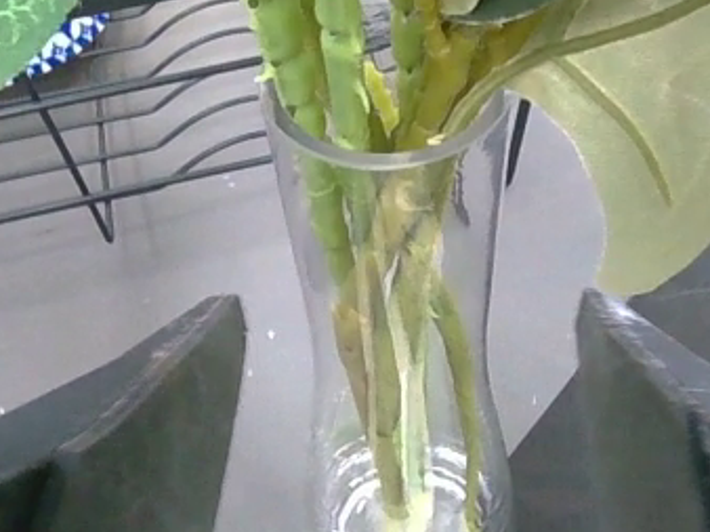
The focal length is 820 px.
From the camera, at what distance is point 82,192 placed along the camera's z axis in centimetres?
37.7

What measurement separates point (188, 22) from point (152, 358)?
36.8 centimetres

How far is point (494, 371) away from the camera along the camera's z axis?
316 millimetres

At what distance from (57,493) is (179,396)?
3.6cm

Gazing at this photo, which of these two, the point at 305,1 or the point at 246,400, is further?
the point at 246,400

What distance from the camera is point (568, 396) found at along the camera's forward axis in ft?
1.010

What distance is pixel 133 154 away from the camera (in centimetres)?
39.4

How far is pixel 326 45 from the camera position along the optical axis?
0.093m

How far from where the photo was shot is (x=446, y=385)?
16.8 centimetres

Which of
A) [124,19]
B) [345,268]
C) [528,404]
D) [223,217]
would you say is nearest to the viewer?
[345,268]

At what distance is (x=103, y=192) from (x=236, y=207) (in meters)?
0.058

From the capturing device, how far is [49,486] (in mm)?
76

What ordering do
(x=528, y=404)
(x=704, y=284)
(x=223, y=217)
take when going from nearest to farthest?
(x=528, y=404), (x=704, y=284), (x=223, y=217)

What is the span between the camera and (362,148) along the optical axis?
0.109 metres

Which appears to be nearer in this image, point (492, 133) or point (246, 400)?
point (492, 133)

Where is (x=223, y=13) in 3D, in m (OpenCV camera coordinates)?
(-0.072, -0.139, 0.448)

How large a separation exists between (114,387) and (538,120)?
32.4 cm

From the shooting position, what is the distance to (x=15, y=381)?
0.330 metres

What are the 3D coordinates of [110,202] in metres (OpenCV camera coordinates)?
(-0.111, -0.029, 0.377)

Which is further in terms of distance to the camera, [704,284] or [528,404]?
[704,284]

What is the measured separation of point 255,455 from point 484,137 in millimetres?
218

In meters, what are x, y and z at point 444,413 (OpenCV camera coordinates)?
(0.019, 0.031, 0.176)

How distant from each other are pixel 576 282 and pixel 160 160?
200 millimetres
